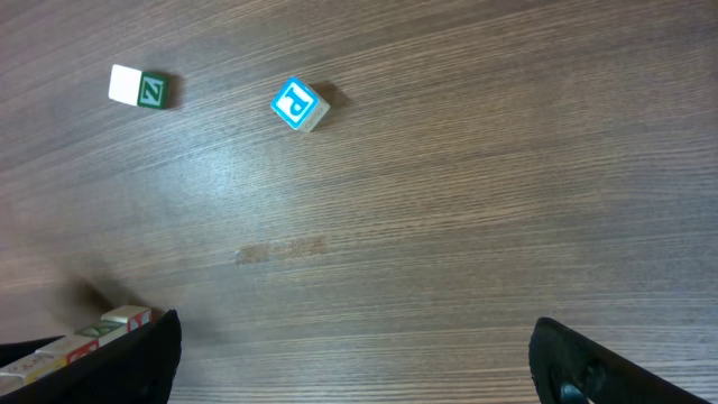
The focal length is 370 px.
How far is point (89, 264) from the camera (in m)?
0.38
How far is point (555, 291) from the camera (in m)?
0.28
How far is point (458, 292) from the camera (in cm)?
29.2
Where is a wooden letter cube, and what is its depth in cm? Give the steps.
Pixel: (300, 106)
Edges: (282, 90), (318, 122)
Size in pixels = sqrt((318 - 282)^2 + (122 - 90)^2) = 48 px
True size: about 3.7 cm
Distance from the camera = focal length * true size / size in pixels = 370 * 3.7 / 48 = 28.5 cm
